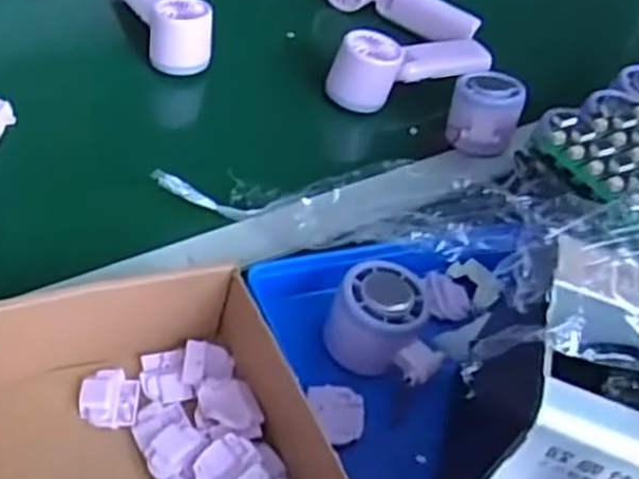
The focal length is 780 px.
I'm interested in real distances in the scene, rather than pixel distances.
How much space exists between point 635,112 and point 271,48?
1.826 feet

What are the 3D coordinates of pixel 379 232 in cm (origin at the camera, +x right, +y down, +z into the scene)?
(3.9, -0.5, 56.7)

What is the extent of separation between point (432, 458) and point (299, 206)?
20.8 cm

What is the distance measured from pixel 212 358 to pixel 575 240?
22.0cm

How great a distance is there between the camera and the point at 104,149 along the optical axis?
2.858ft

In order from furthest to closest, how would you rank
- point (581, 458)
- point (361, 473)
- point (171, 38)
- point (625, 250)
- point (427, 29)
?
point (427, 29), point (171, 38), point (361, 473), point (625, 250), point (581, 458)

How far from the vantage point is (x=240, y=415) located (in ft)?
1.516

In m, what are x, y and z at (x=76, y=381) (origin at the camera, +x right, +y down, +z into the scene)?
(-0.146, 0.086, 0.455)

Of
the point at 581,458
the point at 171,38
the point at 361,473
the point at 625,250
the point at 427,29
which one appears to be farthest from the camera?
the point at 427,29

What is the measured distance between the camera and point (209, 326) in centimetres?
50.0

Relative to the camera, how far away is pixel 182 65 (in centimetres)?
71.5

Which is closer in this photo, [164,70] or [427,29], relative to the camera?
[164,70]

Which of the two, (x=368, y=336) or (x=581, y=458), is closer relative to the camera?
(x=581, y=458)

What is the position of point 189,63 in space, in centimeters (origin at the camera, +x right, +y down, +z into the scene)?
(-12.2, -16.4, 71.6)

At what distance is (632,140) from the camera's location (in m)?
0.566

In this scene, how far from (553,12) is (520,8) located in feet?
0.182

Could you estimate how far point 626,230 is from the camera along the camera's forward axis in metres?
0.427

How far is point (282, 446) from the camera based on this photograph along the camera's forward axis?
17.90 inches

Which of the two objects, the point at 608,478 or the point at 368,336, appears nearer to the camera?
the point at 608,478

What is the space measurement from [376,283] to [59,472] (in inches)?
8.73

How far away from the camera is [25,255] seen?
2.829 ft

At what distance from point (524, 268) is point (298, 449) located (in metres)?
0.152

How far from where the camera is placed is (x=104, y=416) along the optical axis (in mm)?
447
